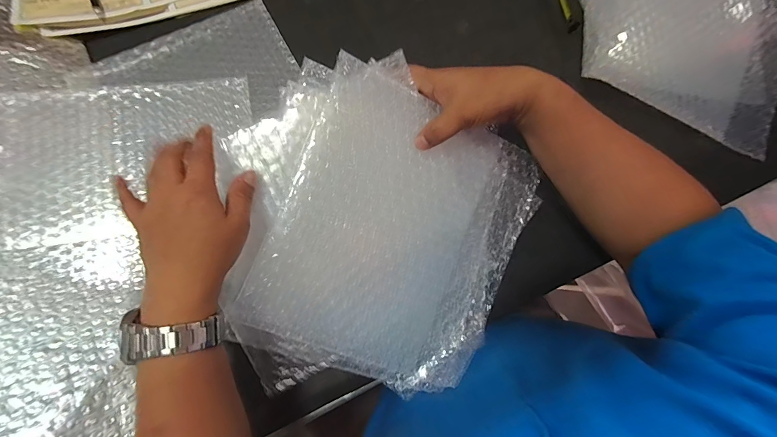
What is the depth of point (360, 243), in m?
0.326
